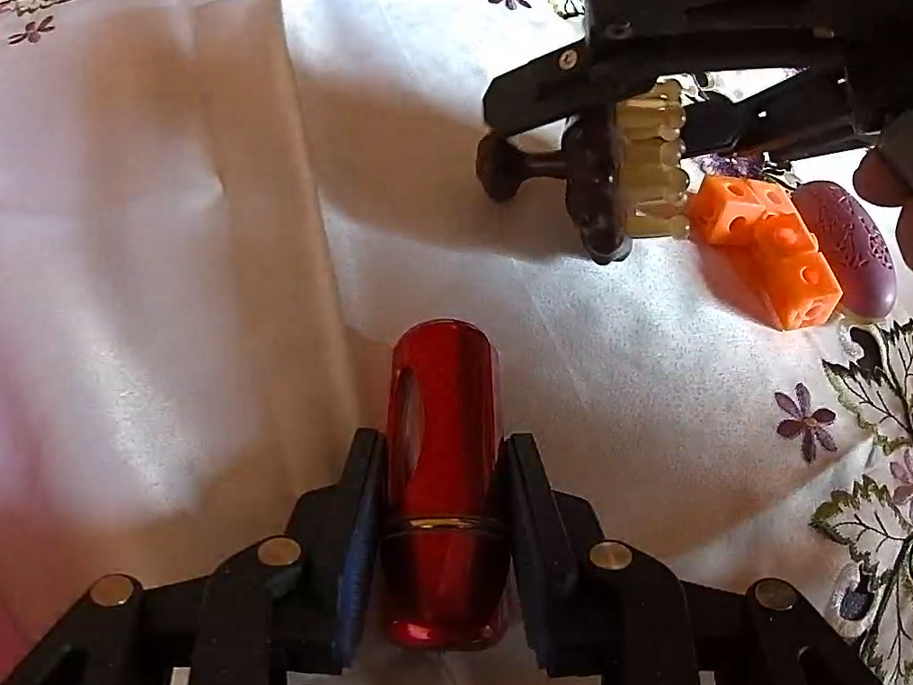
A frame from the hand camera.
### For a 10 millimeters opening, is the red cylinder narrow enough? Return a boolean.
False

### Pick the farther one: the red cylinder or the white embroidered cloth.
The white embroidered cloth

